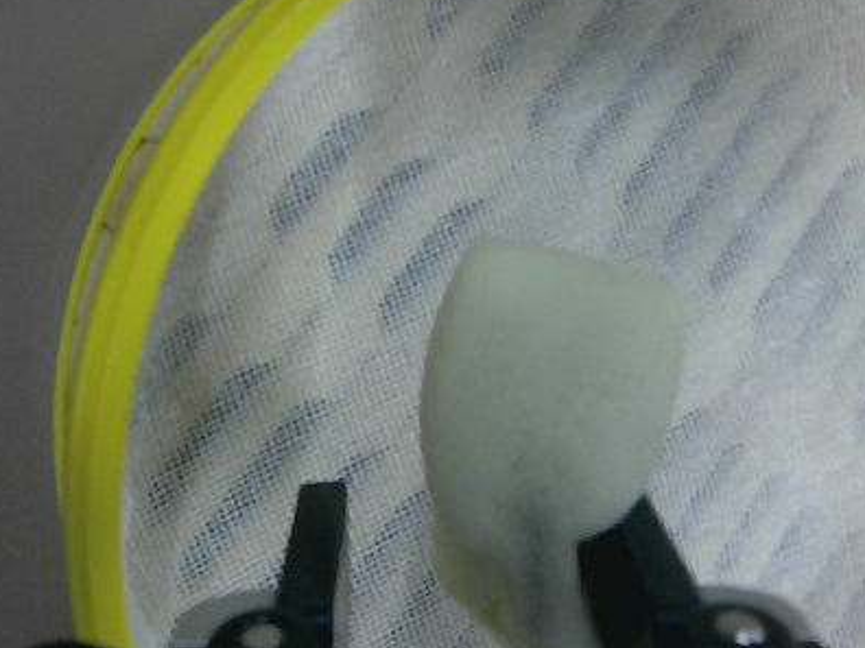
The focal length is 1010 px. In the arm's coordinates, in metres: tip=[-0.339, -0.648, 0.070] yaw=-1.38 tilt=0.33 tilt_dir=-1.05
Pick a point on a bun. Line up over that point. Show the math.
Bun: at (551, 396)
Going straight down, the gripper lands at: (470, 542)
Offset right in the image ≈ 0.010 m
Offset up in the image ≈ 0.025 m
Image right, in the arm's axes = (cos(yaw), sin(yaw)) = (cos(-1.38), sin(-1.38)) = (0.190, -0.982)
Image up, in the arm's axes = (-sin(yaw), cos(yaw)) = (0.982, 0.190)
Move = offset right * image right + offset up * image up = 0.010 * (0.190, -0.982) + 0.025 * (0.982, 0.190) = (0.026, -0.005) m
Target = tip + move = (-0.339, -0.648) + (0.026, -0.005) = (-0.313, -0.653) m
Length of the move = sqrt(0.026^2 + (-0.005)^2) = 0.026 m
Already lined up (within 0.02 m)? 0.026 >= 0.02, so no
